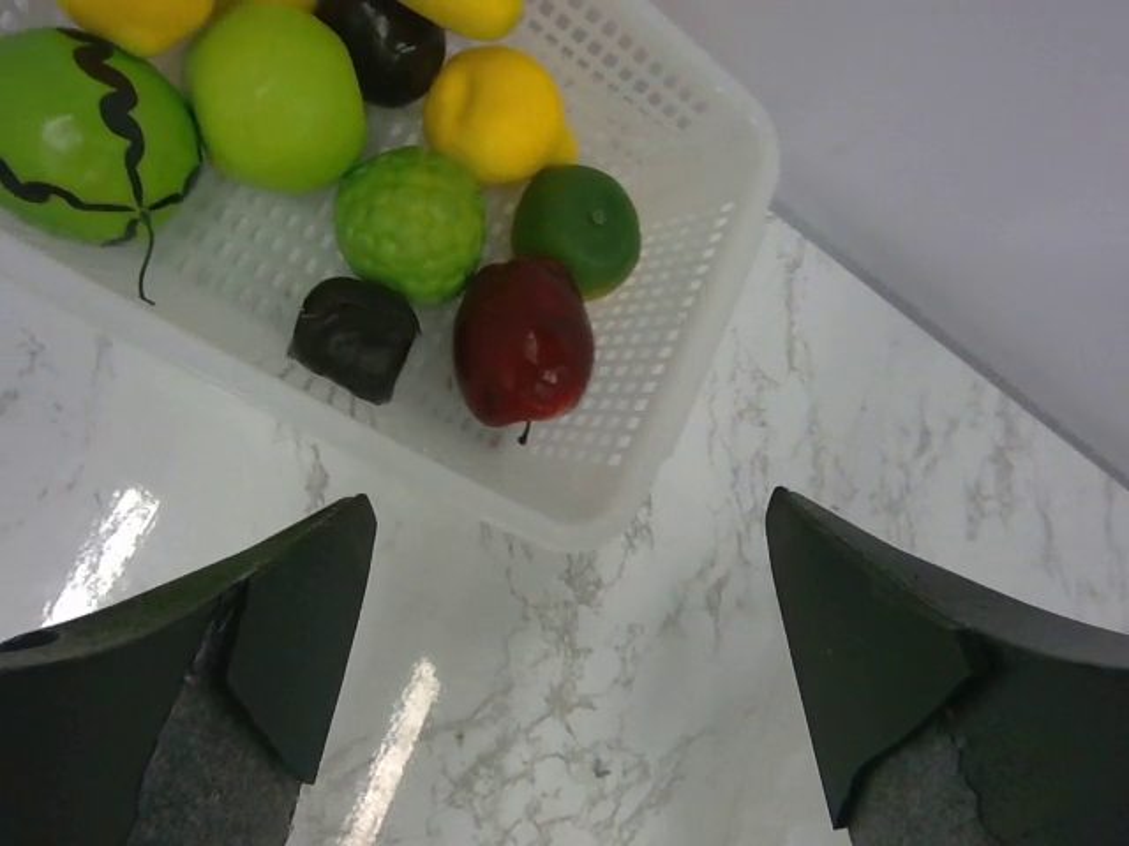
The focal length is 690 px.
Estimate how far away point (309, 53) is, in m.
0.291
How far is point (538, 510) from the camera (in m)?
0.309
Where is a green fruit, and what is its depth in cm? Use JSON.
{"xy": [410, 207], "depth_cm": 31.5}
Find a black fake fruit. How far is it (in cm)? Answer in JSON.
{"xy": [358, 326], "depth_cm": 31.7}
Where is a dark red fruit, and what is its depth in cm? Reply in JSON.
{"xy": [523, 330], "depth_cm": 33.0}
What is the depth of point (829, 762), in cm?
11.4
